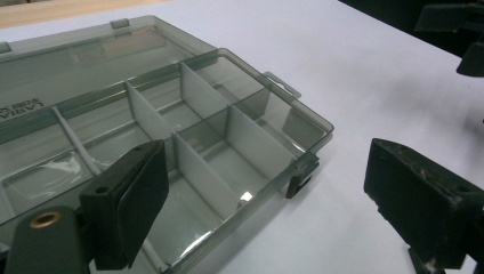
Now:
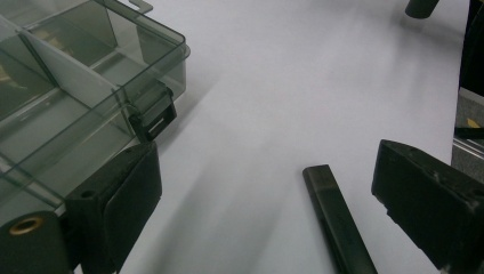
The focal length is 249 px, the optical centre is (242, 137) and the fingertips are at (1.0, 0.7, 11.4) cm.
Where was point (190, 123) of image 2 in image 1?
[316, 187]
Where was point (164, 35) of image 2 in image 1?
[314, 120]
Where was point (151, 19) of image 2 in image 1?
[305, 106]
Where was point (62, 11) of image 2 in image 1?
[247, 96]
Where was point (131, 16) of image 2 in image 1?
[289, 100]
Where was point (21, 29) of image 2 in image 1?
[230, 104]
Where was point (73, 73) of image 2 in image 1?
[257, 139]
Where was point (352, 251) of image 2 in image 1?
out of view
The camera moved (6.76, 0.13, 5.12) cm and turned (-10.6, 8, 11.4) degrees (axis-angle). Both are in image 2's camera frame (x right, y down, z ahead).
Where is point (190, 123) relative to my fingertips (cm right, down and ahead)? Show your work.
In image 1: (316, 187)
Lens distortion: small
With the camera's turn undone = (316, 187) rotated by (10.6, -8, -11.4) degrees = (282, 128)
Disparity in x = 282 - 190 = 92 px
Pixels from centre = 282 - 242 = 40 px
Depth = (focal length * move right - pixels from centre * move ahead) / disparity = (249 * 6.76 - 40 * 5.12) / 92 = (1683.24 - 204.8) / 92 = 1478.44 / 92 = 16.1 cm
Right of the camera = (x - centre x) * depth / focal length = (190 - 242) * 16.1 / 249 = -3.4 cm
Down from the camera = (y - centre y) * depth / focal length = (123 - 137) * 16.1 / 249 = -0.9 cm
Offset = (right, down, depth) - fingertips = (-3.4, -0.9, 16.1) - (1.0, 0.7, 11.4) = (-4.4, -1.6, 4.7) cm
Between the fingers? no
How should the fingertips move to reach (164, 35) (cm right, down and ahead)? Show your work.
In image 1: (314, 120)
Lens distortion: small
With the camera's turn undone = (314, 120) rotated by (10.6, -8, -11.4) degrees = (270, 63)
Disparity in x = 270 - 164 = 106 px
Pixels from centre = 270 - 242 = 28 px
Depth = (focal length * move right - pixels from centre * move ahead) / disparity = (249 * 6.76 - 28 * 5.12) / 106 = (1683.24 - 143.36) / 106 = 1539.88 / 106 = 14.5 cm
Right of the camera = (x - centre x) * depth / focal length = (164 - 242) * 14.5 / 249 = -4.5 cm
Down from the camera = (y - centre y) * depth / focal length = (35 - 137) * 14.5 / 249 = -5.9 cm
Offset = (right, down, depth) - fingertips = (-4.5, -5.9, 14.5) - (1.0, 0.7, 11.4) = (-5.5, -6.6, 3.1) cm
Between the fingers? no
